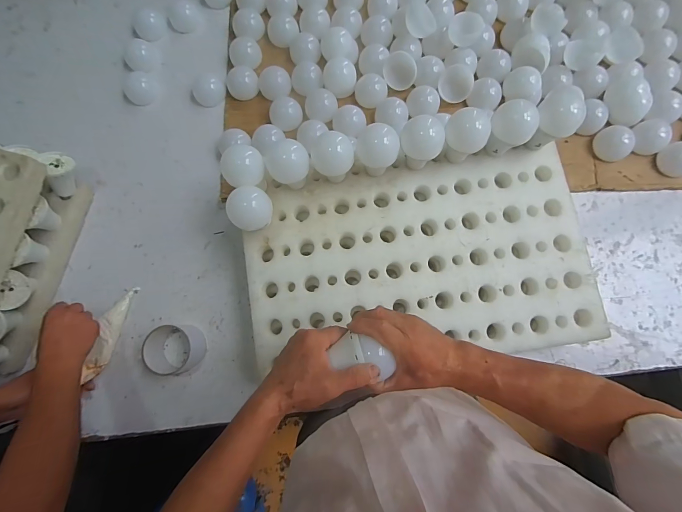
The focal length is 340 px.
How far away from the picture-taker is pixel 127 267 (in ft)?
2.124

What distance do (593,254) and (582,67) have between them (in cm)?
35.8

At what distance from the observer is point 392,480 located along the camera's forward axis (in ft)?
0.919

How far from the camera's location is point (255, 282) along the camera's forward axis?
560mm

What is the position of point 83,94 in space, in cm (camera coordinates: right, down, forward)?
(-55.8, -35.1, 72.9)

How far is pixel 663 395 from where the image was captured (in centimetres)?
118.8

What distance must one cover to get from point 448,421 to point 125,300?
59.9 centimetres

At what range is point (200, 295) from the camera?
0.637 meters

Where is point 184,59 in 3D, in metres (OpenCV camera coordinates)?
(-0.342, -0.428, 0.735)

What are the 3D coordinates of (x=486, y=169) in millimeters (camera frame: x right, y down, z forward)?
(249, -149, 575)

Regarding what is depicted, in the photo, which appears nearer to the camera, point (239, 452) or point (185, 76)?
point (239, 452)

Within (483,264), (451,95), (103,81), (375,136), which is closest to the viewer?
(375,136)

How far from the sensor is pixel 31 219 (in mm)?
576

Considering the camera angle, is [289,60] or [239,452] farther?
[289,60]

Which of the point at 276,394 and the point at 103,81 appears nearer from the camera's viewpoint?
the point at 276,394

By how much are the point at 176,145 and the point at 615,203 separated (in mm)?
874

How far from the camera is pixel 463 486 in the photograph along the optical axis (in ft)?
0.882

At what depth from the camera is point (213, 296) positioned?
0.635 meters

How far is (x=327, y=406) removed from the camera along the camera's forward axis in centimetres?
59.3

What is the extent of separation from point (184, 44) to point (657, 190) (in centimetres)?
101.4

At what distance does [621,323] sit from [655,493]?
0.435 m

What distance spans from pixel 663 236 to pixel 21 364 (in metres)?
1.213

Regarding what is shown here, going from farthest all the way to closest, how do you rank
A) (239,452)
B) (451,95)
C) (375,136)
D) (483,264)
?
1. (451,95)
2. (483,264)
3. (375,136)
4. (239,452)
